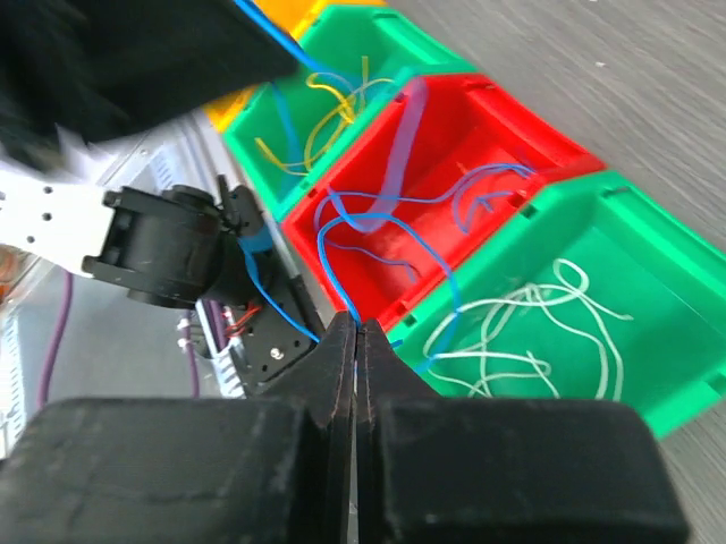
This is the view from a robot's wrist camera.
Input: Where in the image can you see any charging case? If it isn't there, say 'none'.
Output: none
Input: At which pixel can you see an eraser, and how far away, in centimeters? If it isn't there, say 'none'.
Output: none
Input: What's the depth of the red bin at (499,113) in this frame, in centimeters? If it isn't there, say 'none'.
Output: roughly 29.2 centimetres
